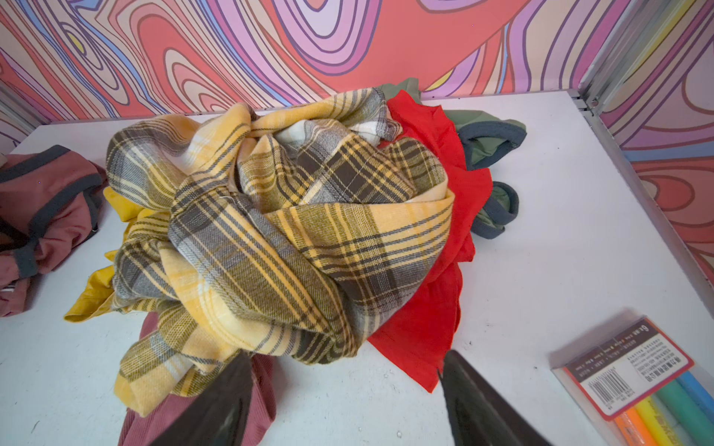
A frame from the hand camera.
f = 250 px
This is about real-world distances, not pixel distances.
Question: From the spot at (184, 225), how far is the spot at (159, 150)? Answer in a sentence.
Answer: I get 8.6 cm.

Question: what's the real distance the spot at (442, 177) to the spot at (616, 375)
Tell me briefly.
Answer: Close to 20.9 cm.

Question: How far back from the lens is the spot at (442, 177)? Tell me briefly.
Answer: 20.7 cm, roughly.

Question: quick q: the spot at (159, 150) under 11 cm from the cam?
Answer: No

